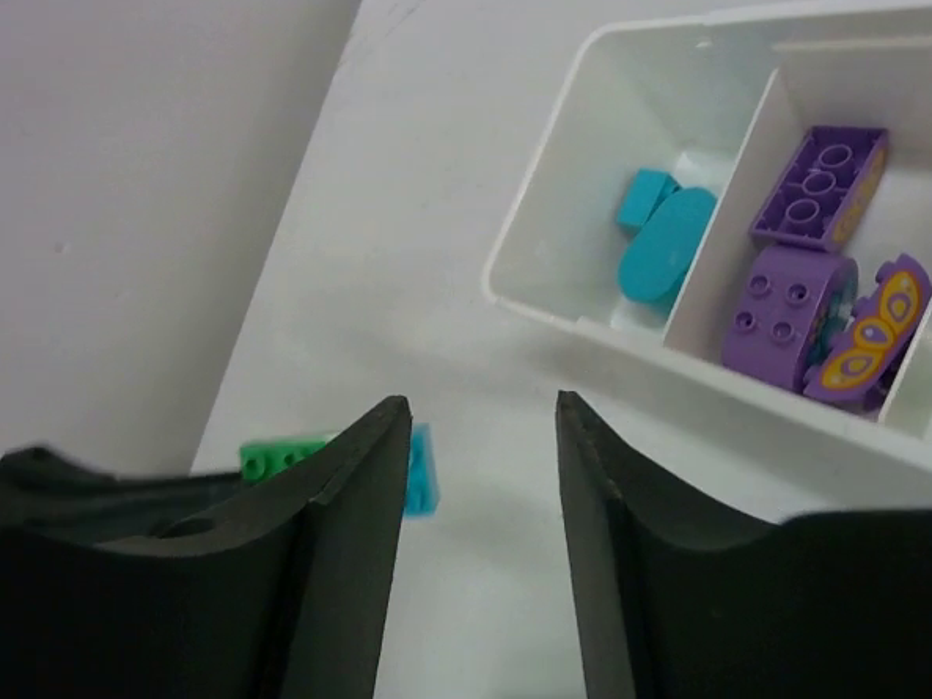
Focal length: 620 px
Which side of the photo is the green lego near column 266, row 459 on, left or right?
=> left
Is the green lego near column 266, row 459 in the direction the gripper goes when it moves left in the camera image?
=> yes
